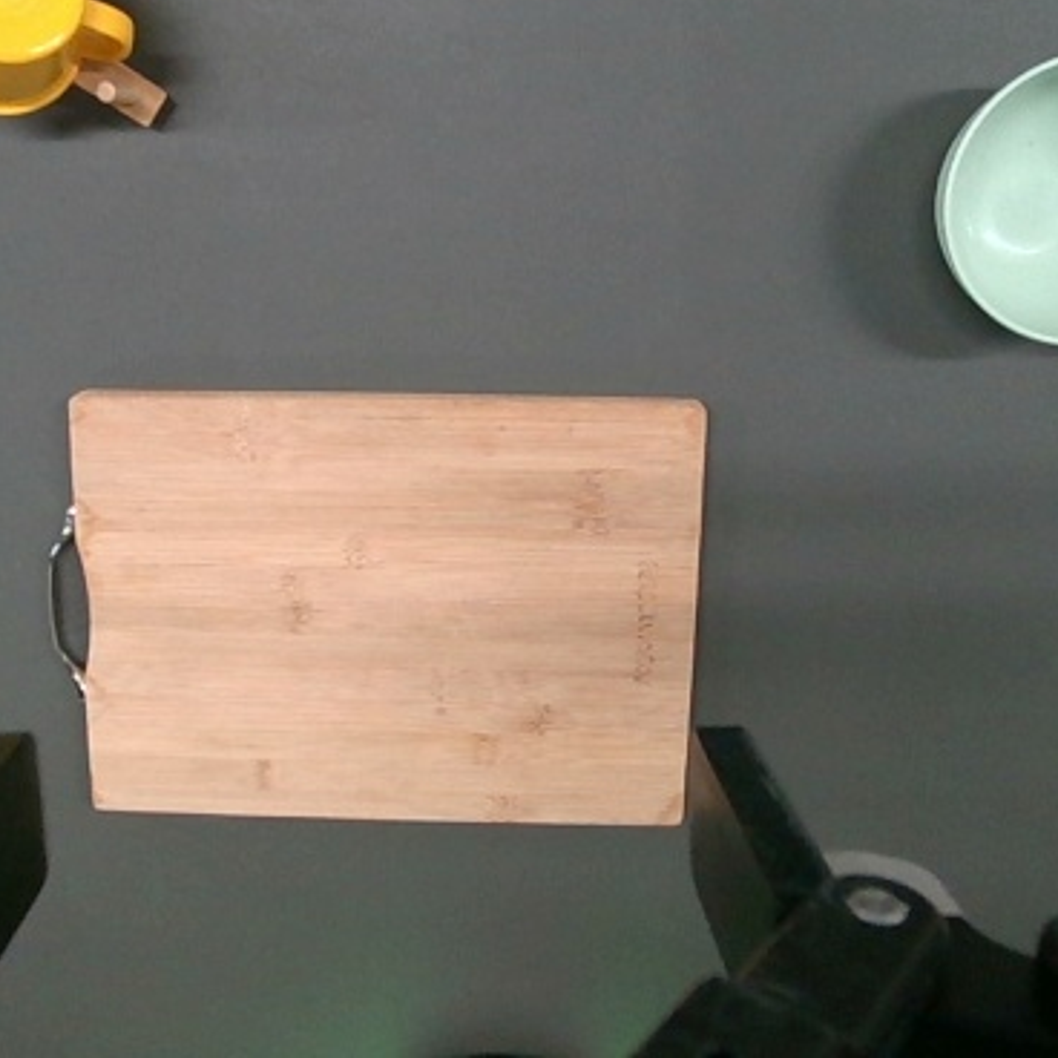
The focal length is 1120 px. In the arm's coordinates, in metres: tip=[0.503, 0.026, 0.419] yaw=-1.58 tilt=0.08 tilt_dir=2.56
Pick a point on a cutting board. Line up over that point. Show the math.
Cutting board: at (389, 608)
Where the gripper would land: (456, 372)
Error right in the image: about -0.038 m
Error up in the image: about -0.125 m
Image right, in the arm's axes = (cos(yaw), sin(yaw)) = (cos(-1.58), sin(-1.58)) = (-0.009, -1.000)
Image up, in the arm's axes = (-sin(yaw), cos(yaw)) = (1.000, -0.009)
Move = error right * image right + error up * image up = -0.038 * (-0.009, -1.000) + (-0.125) * (1.000, -0.009) = (-0.125, 0.039) m
Goal = tip + move = (0.503, 0.026) + (-0.125, 0.039) = (0.378, 0.065) m
Length of the move = sqrt((-0.125)^2 + 0.039^2) = 0.131 m
Lined up before the move (within 0.02 m)? 0.131 >= 0.02, so no
